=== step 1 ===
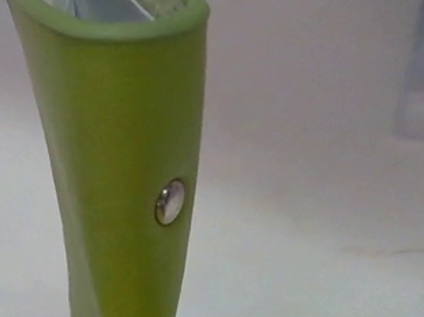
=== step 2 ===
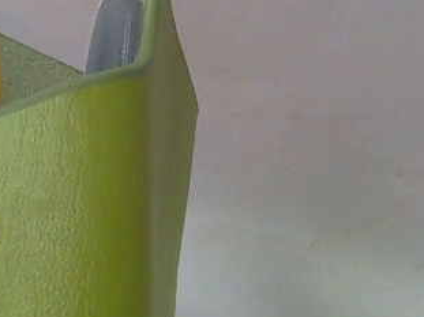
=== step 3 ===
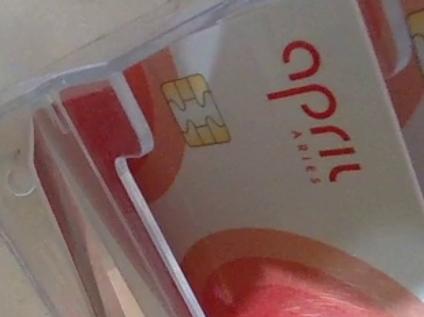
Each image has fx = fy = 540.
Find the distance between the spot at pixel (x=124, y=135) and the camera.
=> 79 millimetres.
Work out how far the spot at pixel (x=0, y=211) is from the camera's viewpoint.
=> Approximately 116 millimetres.
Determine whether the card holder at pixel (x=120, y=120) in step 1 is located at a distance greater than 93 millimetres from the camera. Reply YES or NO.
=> NO
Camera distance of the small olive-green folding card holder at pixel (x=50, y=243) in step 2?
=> Close to 67 millimetres.
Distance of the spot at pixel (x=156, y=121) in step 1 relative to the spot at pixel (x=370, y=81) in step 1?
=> Straight line: 214 millimetres.
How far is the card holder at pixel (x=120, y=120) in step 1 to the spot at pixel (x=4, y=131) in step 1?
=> They're about 278 millimetres apart.
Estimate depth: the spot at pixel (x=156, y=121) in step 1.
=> 60 millimetres from the camera.
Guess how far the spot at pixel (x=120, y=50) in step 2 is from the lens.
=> 92 millimetres from the camera.
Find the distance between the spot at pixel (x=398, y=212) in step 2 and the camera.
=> 173 millimetres or so.
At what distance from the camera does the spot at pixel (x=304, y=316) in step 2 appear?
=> About 180 millimetres from the camera.
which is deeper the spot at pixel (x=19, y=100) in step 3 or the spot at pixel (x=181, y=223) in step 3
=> The spot at pixel (x=19, y=100) in step 3, by depth.
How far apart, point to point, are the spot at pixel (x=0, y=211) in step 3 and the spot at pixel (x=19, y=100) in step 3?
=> 26 millimetres or so.
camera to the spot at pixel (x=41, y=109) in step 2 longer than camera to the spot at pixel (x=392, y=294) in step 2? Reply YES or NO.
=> NO
